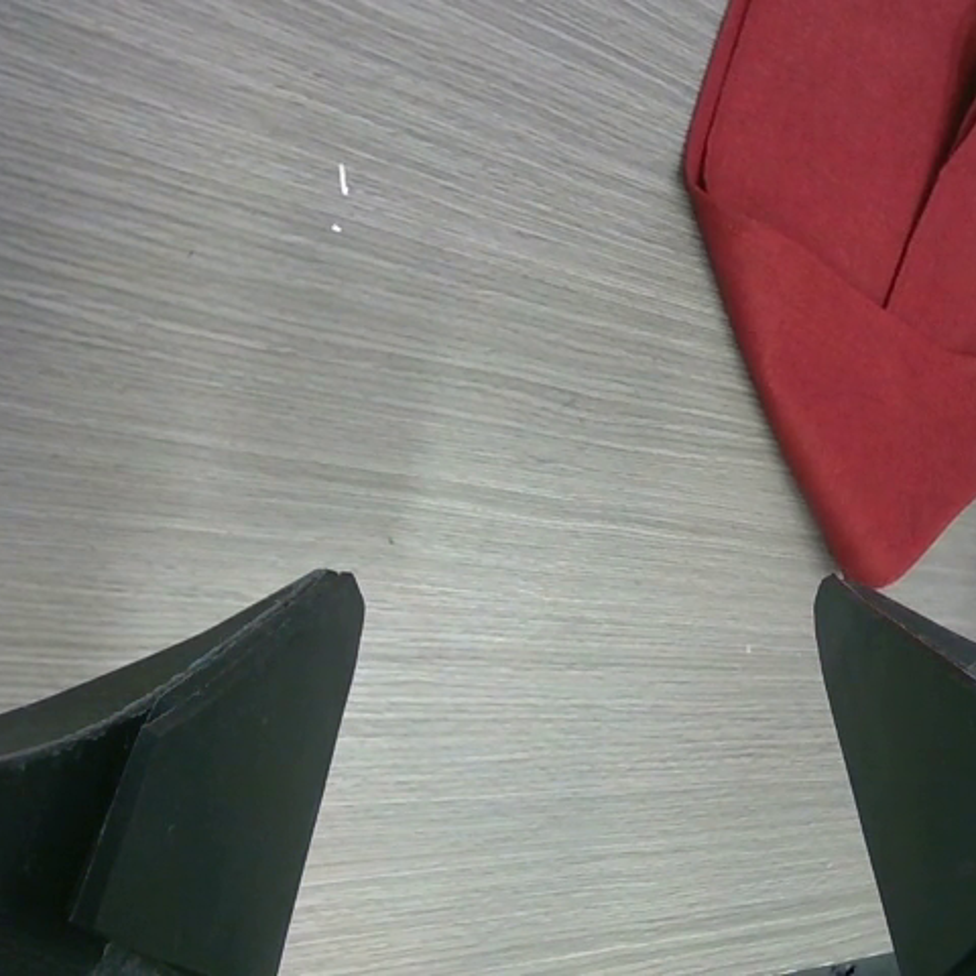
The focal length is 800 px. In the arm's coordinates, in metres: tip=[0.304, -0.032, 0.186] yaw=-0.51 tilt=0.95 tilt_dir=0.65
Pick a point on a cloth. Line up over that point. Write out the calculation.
Cloth: pixel (867, 173)
Going straight down, the gripper lands at: (366, 527)
Gap right in the picture ≈ 0.253 m
Gap up in the picture ≈ 0.172 m
Picture right, in the arm's axes = (cos(yaw), sin(yaw)) = (cos(-0.51), sin(-0.51)) = (0.873, -0.488)
Picture up, in the arm's axes = (-sin(yaw), cos(yaw)) = (0.488, 0.873)
Move = gap right × picture right + gap up × picture up = 0.253 × (0.873, -0.488) + 0.172 × (0.488, 0.873) = (0.305, 0.027) m
Goal = tip + move = (0.304, -0.032) + (0.305, 0.027) = (0.609, -0.005) m
Length of the move = √(0.305² + 0.027²) = 0.306 m
Lined up already (within 0.02 m)? 0.306 ≥ 0.02, so no
